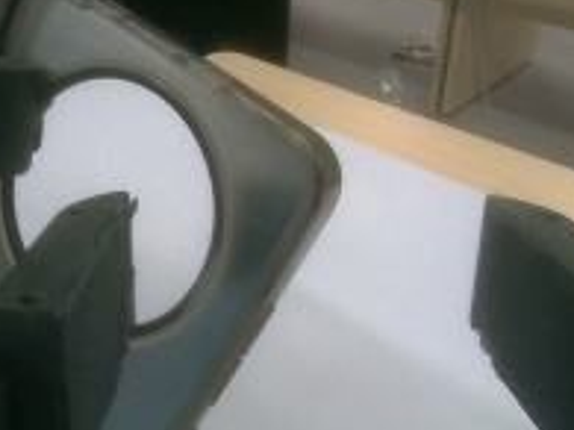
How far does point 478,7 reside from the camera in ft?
5.451

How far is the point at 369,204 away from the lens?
39.4 centimetres

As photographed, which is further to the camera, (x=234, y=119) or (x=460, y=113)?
(x=460, y=113)

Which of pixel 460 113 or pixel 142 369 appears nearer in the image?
pixel 142 369

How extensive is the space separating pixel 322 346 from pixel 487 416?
0.076m

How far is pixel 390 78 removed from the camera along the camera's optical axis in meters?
2.055

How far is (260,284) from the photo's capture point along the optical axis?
10.4 centimetres

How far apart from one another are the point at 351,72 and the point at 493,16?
1.795 feet

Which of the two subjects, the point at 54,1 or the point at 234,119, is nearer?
the point at 234,119

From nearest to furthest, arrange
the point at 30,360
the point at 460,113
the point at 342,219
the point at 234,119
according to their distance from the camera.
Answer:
the point at 30,360 → the point at 234,119 → the point at 342,219 → the point at 460,113

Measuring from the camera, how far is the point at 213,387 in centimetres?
11.3

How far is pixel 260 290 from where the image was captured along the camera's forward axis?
0.105m

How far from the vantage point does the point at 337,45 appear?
228.9cm

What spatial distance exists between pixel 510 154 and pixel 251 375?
0.287m

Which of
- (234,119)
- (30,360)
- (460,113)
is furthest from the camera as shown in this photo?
(460,113)

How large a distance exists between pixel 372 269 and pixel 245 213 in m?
0.250

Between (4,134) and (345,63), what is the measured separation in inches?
83.26

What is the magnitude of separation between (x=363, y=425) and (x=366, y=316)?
0.063 metres

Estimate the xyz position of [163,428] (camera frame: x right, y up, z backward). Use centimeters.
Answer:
(-2.3, -3.9, -11.7)

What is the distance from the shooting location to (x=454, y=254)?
357 mm

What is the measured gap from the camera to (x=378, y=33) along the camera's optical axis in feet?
7.801

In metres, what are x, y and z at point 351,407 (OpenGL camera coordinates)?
(0.027, -0.081, -0.275)

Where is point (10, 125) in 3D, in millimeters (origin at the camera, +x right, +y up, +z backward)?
(-54, 18, -122)
